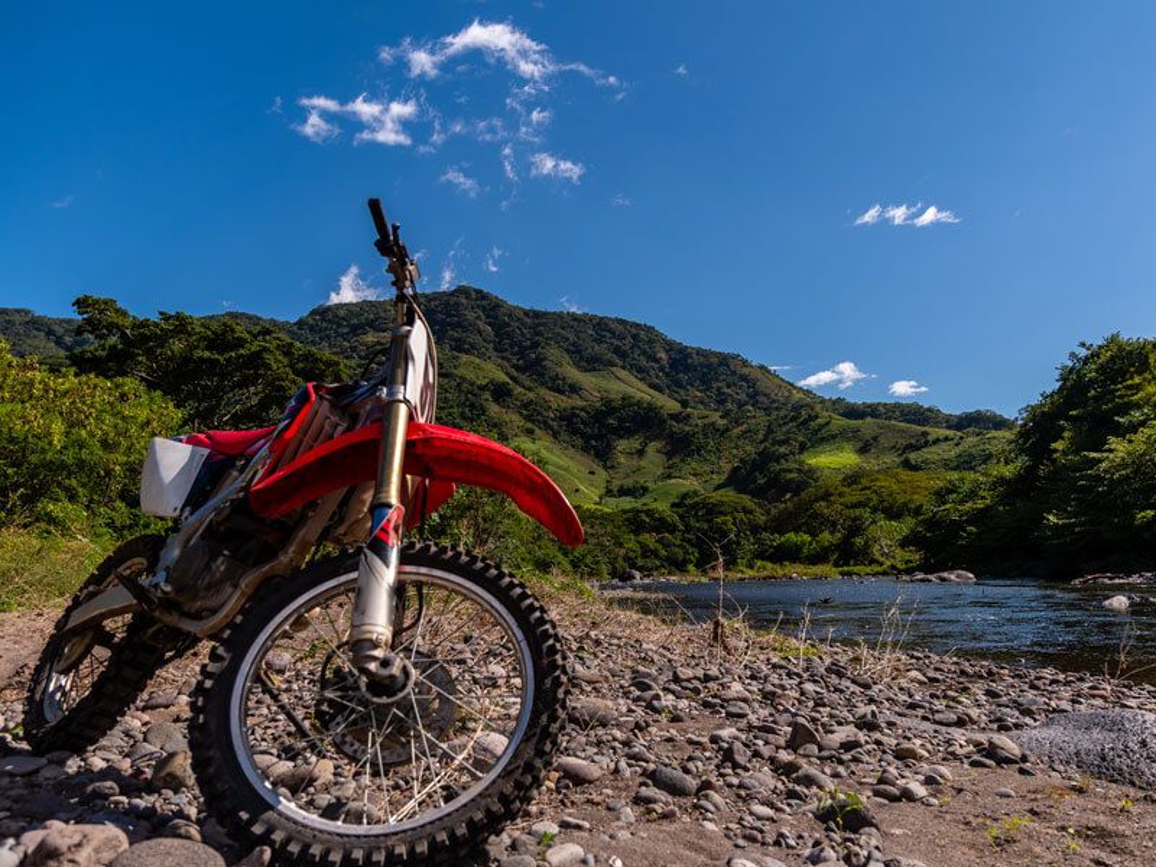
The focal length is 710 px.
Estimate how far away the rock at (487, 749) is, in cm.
265.4
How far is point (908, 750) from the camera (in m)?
4.523
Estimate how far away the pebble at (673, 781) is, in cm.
335.4
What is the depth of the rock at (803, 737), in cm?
443.4
